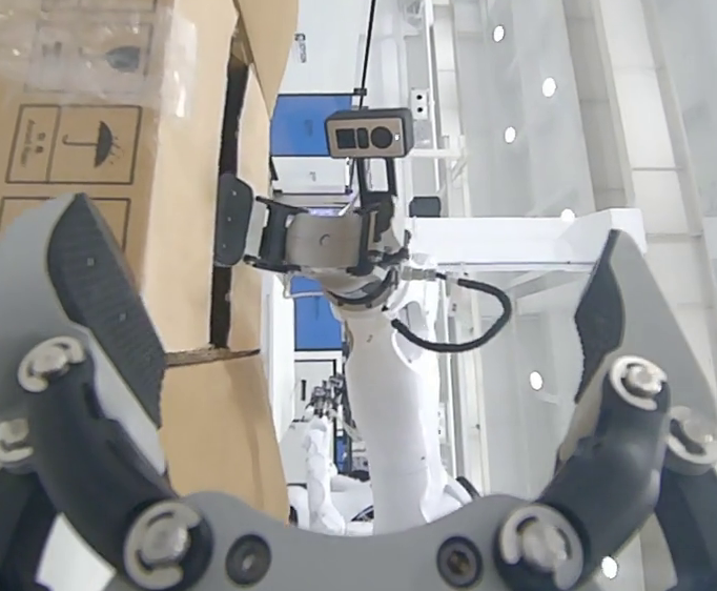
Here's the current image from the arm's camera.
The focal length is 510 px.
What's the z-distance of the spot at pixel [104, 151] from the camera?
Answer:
~18.4 cm.
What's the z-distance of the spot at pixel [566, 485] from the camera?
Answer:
~7.4 cm.
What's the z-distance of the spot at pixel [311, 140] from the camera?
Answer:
~514.4 cm.
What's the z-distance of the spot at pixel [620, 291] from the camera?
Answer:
~9.6 cm.
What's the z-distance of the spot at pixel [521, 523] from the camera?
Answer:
~6.9 cm.
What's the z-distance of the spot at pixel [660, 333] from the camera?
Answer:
~9.0 cm.
